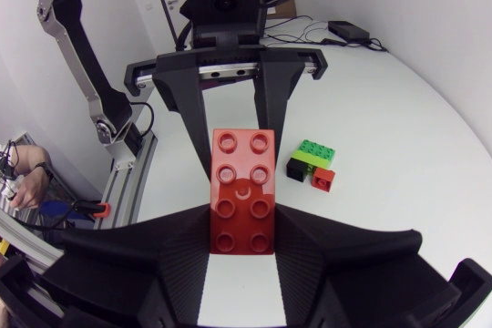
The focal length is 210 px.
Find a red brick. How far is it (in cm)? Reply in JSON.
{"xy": [241, 173], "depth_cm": 9.9}
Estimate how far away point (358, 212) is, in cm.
27.9
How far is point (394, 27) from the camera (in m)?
0.561
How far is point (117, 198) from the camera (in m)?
0.334
